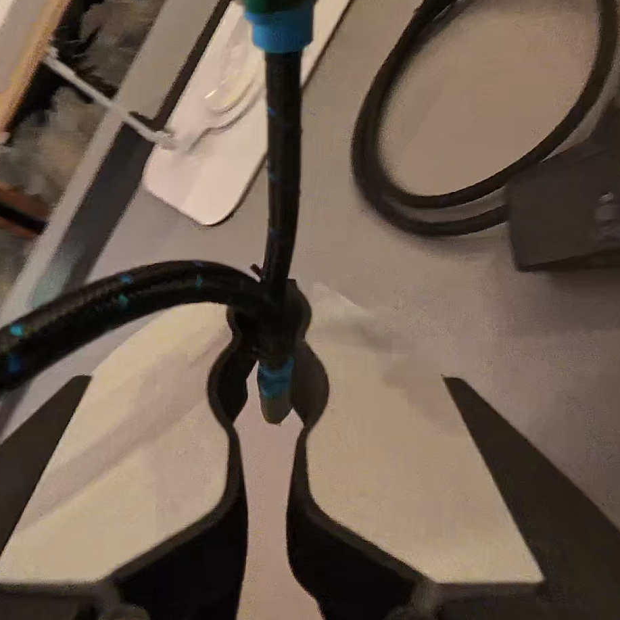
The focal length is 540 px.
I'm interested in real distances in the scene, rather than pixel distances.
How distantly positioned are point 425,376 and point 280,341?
31 millimetres

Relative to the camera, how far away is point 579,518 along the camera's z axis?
72 millimetres

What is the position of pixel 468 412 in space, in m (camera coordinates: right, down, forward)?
(0.025, 0.017, 0.088)

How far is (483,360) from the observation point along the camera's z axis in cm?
24.1

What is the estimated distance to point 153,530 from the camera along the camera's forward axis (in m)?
0.066

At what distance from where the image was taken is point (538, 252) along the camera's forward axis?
216 mm

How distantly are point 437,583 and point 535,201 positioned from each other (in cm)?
18.7

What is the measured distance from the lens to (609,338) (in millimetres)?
213

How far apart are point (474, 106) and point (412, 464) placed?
0.258 m

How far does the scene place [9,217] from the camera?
1.897m

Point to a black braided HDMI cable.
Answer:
[15, 353]

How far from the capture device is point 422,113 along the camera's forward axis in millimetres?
313

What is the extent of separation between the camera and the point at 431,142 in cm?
30.2

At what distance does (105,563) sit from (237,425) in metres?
0.266

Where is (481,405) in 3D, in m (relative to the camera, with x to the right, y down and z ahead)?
(0.027, 0.016, 0.090)
